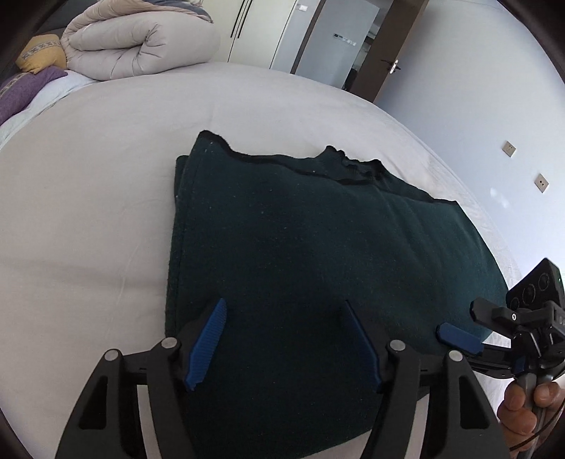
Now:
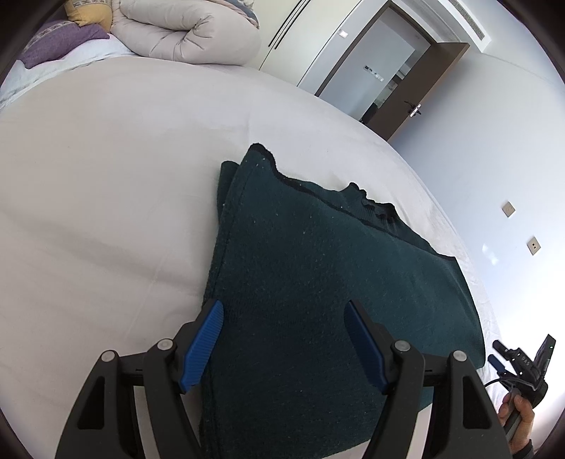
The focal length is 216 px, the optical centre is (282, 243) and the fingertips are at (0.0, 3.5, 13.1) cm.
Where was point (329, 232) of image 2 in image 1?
[291, 201]
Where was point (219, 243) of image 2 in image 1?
[176, 233]
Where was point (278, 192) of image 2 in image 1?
[234, 172]
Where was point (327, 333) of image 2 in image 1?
[299, 314]
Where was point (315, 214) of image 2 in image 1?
[276, 186]
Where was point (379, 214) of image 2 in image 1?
[364, 172]
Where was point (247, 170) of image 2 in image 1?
[197, 157]
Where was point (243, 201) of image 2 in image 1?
[195, 189]
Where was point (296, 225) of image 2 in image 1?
[255, 204]
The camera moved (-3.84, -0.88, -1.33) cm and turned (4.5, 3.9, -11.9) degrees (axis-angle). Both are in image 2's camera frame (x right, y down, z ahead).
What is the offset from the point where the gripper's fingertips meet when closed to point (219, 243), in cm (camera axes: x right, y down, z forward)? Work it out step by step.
Match in image 1: (176, 233)
Lens distortion: too large to triangulate
Estimated depth ≈ 15.0 cm
Right of the camera = (x - centre x) * depth / focal length = (219 - 282) * 15.0 / 216 = -4.4 cm
Down from the camera = (y - centre y) * depth / focal length = (243 - 243) * 15.0 / 216 = 0.0 cm
Offset = (right, down, depth) - fingertips = (-4.4, 0.0, 15.0) - (0.0, 3.5, 13.1) = (-4.4, -3.5, 1.9) cm
Would the fingertips close on that exact spot? no
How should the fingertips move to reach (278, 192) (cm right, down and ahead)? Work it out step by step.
Match in image 1: (234, 172)
Lens distortion: small
With the camera's turn undone = (234, 172) rotated by (-4.5, -3.9, 11.9) degrees = (234, 180)
Shift in x = 234 - 278 = -44 px
Pixels from centre = 234 - 282 = -48 px
Depth = (focal length * move right - pixels from centre * move ahead) / shift = (216 * (-3.84) - (-48) * (-1.33)) / (-44) = (-829.44 - 63.84) / (-44) = -893.28 / (-44) = 20.3 cm
Right of the camera = (x - centre x) * depth / focal length = (278 - 282) * 20.3 / 216 = -0.4 cm
Down from the camera = (y - centre y) * depth / focal length = (192 - 243) * 20.3 / 216 = -4.8 cm
Offset = (right, down, depth) - fingertips = (-0.4, -4.8, 20.3) - (0.0, 3.5, 13.1) = (-0.4, -8.3, 7.2) cm
Would the fingertips close on that exact spot? no
